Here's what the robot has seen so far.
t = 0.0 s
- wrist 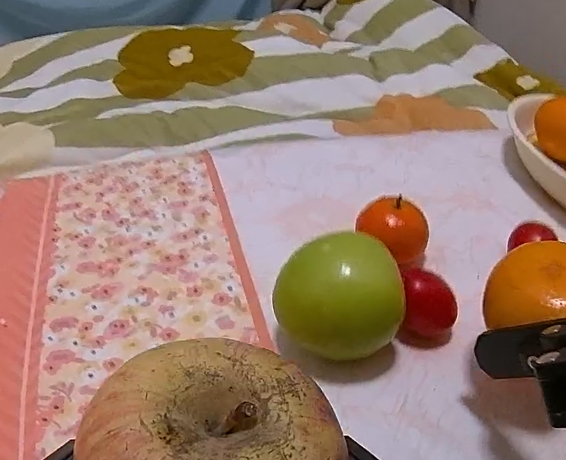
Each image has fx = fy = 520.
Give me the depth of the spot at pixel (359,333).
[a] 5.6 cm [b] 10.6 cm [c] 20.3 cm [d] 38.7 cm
c
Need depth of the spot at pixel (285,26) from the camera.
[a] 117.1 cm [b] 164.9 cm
a
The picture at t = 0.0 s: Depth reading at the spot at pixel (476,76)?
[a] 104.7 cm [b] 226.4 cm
a
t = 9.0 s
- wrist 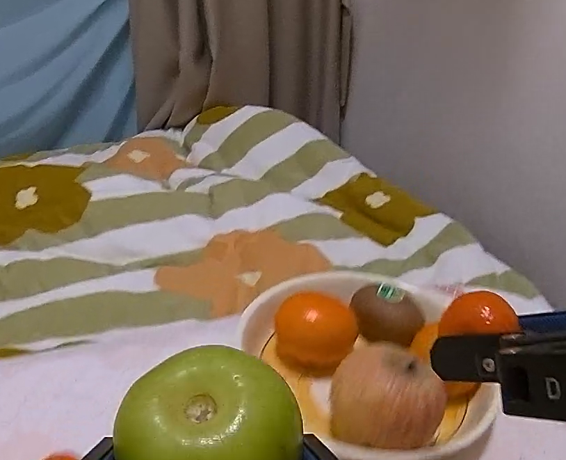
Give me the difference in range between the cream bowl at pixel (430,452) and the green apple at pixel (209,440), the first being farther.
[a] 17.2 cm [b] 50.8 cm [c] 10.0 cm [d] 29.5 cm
a
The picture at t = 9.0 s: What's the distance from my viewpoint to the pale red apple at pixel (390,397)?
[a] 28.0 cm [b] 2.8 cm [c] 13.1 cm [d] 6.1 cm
a
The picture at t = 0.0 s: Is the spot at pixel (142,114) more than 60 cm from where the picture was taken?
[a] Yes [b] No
a
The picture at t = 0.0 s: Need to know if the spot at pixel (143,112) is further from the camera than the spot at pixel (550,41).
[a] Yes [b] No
b
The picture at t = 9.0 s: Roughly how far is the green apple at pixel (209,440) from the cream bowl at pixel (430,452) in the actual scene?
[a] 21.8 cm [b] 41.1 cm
a
